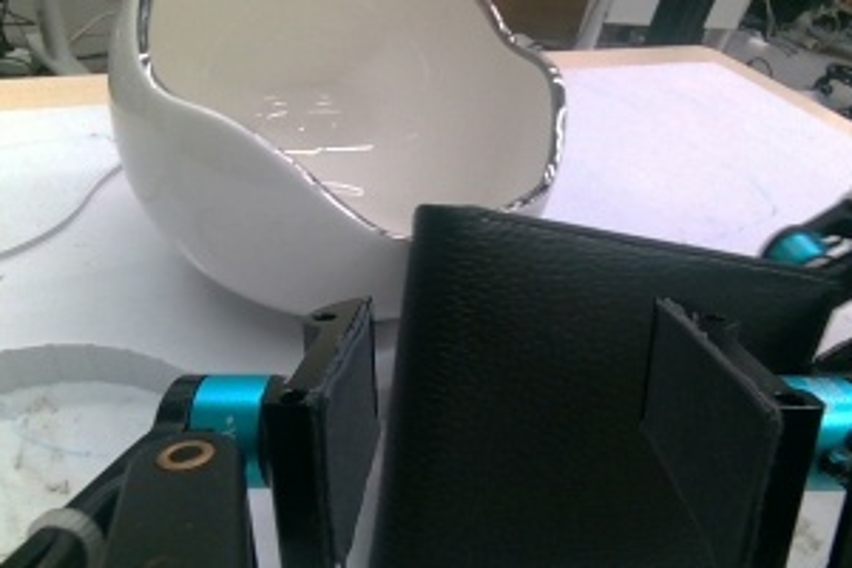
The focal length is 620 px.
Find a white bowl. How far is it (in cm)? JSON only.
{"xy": [316, 115], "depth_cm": 23.8}
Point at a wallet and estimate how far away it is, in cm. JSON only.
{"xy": [597, 452], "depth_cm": 15.4}
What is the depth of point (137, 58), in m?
0.145
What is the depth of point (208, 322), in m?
0.198
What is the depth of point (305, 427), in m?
0.074
